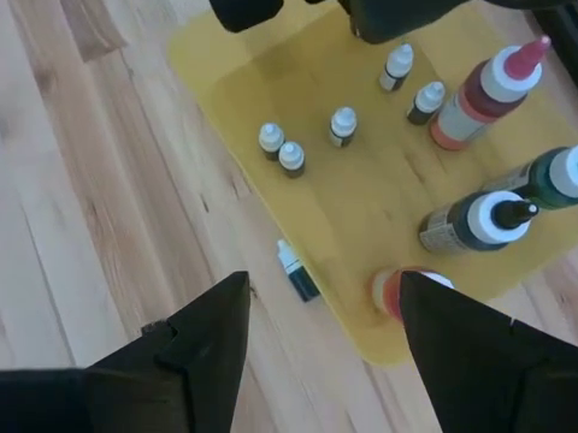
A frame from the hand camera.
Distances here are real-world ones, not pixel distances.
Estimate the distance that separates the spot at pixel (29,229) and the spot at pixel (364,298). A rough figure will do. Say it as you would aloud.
Eleven inches.
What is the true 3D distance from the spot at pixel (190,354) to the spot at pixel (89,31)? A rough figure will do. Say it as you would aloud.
Fourteen inches.
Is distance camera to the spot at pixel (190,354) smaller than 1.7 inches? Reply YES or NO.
NO.
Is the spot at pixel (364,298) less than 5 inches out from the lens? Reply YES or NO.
NO.
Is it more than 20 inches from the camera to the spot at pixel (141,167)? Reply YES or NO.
NO.
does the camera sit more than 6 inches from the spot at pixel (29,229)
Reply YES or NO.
YES.
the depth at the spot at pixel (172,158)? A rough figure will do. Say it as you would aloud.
Twelve inches.
